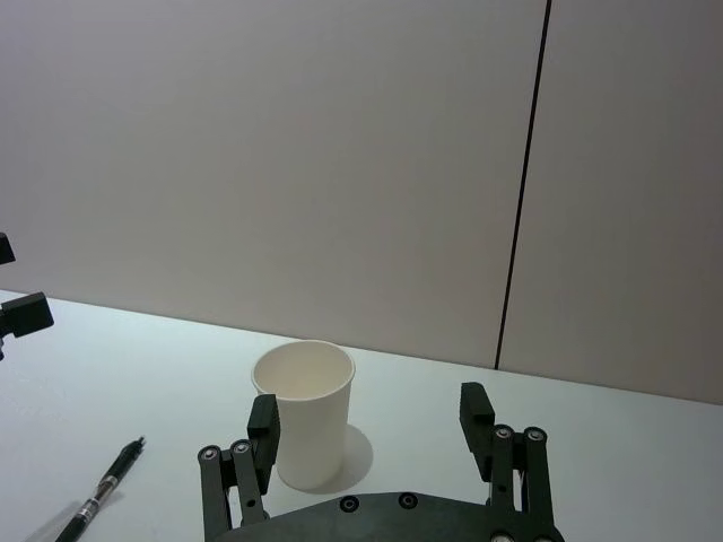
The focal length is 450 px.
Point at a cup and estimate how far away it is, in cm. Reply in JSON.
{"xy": [303, 412], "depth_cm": 34.8}
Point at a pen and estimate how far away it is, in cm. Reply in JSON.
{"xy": [107, 487], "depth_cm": 40.0}
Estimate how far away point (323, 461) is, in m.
0.39
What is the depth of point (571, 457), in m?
0.42
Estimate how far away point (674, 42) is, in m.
0.37
